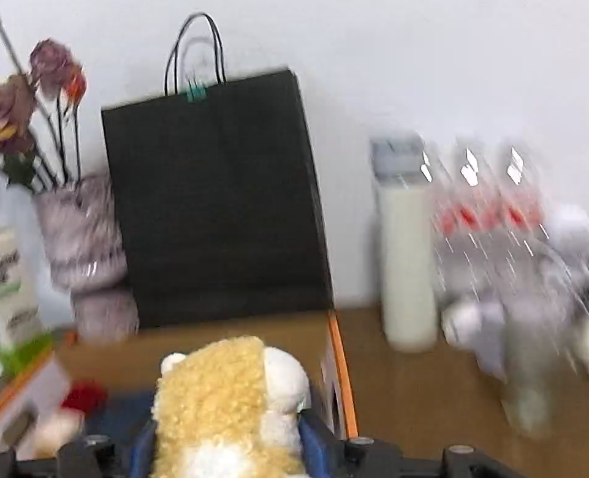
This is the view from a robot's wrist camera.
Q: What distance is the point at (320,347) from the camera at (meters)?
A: Close to 0.454 meters.
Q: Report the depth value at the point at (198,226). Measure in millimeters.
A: The point at (198,226) sits about 544 millimeters away.
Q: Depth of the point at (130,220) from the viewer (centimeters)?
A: 55.1 centimeters or so.
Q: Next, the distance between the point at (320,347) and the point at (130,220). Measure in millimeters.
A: Straight line: 287 millimeters.
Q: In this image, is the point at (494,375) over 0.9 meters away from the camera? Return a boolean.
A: False
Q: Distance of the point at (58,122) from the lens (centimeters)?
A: Depth: 50.1 centimeters.
